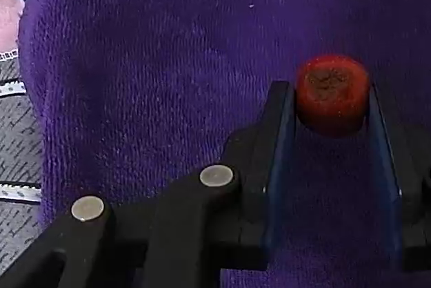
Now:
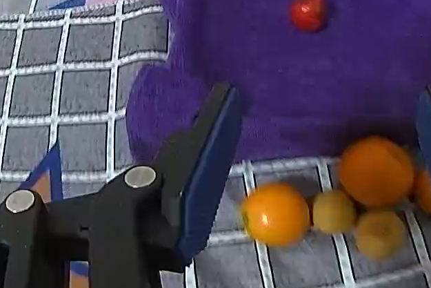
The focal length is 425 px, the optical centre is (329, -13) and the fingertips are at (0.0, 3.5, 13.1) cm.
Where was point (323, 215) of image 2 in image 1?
out of view
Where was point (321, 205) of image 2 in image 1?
out of view
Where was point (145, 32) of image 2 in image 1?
[14, 137]
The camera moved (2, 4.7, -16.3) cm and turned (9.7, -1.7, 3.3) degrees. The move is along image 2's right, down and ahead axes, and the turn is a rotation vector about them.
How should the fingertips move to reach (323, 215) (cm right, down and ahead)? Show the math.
Same point in image 1: out of view, so can't triangulate
Estimated depth: about 19.5 cm
Right of the camera: about -0.3 cm
Down from the camera: about 11.7 cm
From the fingertips = (right, down, depth) - fingertips = (-0.3, 11.7, 19.5) - (0.0, 3.5, 13.1) = (-0.3, 8.2, 6.4) cm
Would the fingertips close on that exact spot? no
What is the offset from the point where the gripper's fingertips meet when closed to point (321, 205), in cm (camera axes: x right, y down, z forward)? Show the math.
Same point in image 1: out of view, so can't triangulate
Estimated depth: about 19.8 cm
Right of the camera: about -0.4 cm
Down from the camera: about 11.2 cm
From the fingertips = (right, down, depth) - fingertips = (-0.4, 11.2, 19.8) - (0.0, 3.5, 13.1) = (-0.4, 7.7, 6.7) cm
Would the fingertips close on that exact spot? no
